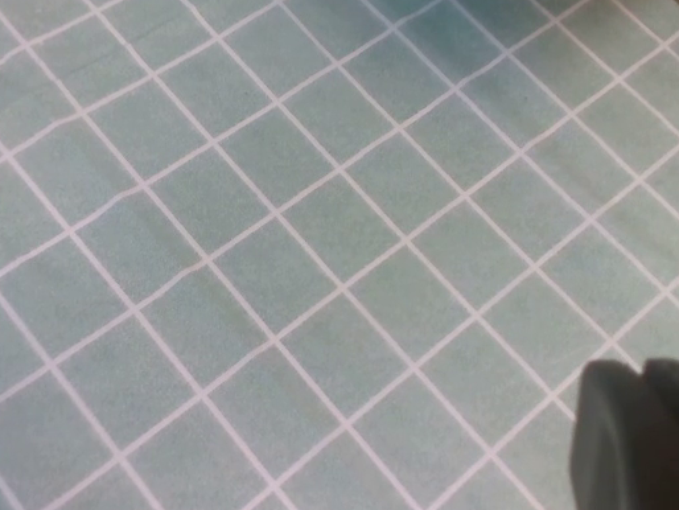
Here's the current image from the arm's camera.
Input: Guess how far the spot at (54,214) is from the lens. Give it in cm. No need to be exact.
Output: 35 cm
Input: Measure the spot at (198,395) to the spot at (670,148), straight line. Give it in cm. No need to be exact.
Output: 26 cm
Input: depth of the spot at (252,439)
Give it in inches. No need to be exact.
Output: 13 in
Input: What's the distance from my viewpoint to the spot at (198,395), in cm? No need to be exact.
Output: 32 cm
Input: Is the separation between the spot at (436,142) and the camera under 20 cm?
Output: no
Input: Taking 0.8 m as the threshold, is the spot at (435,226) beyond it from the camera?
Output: no
